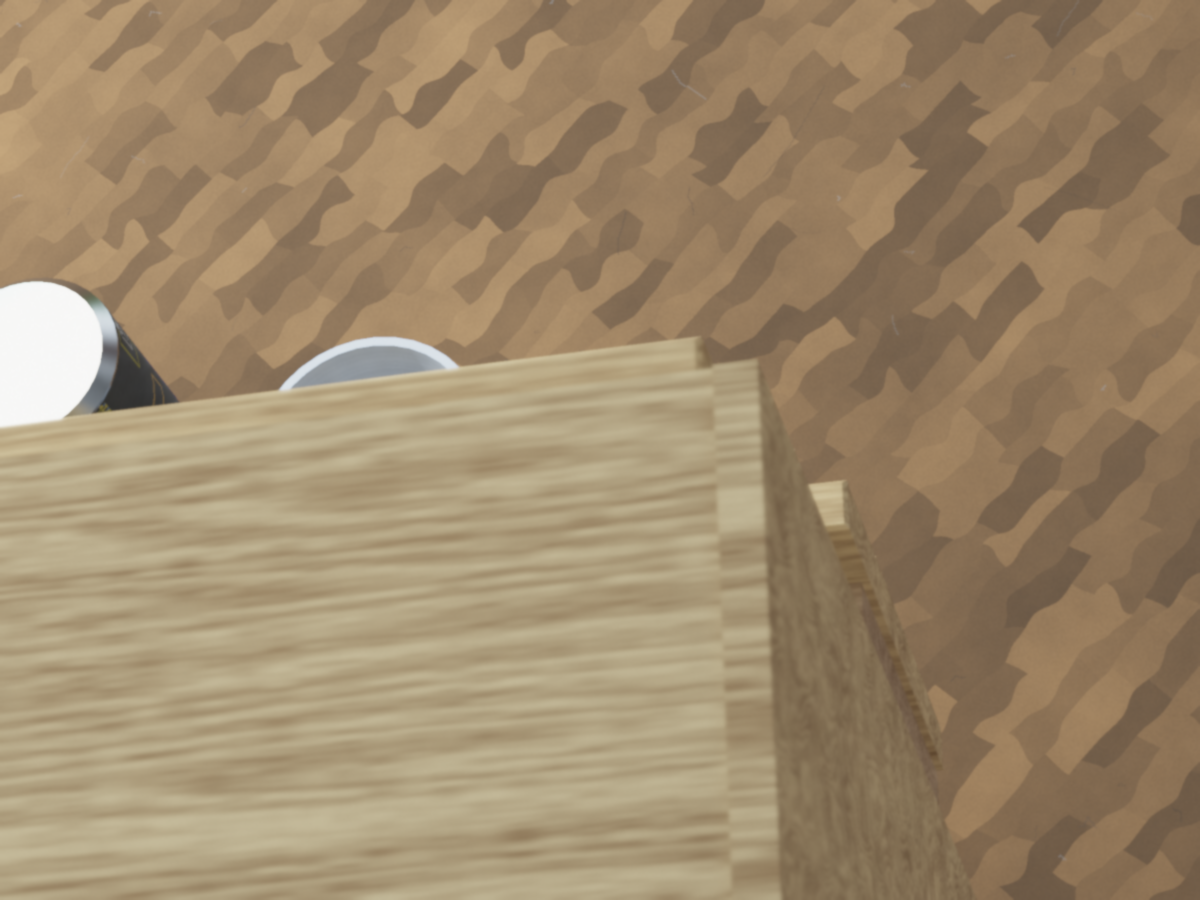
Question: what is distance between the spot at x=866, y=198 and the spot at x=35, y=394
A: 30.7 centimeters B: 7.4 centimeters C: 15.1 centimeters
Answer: A

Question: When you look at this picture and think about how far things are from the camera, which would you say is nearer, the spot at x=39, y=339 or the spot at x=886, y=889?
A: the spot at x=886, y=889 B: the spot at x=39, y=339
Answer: A

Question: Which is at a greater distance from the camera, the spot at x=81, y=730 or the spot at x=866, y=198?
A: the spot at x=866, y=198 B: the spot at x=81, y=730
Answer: A

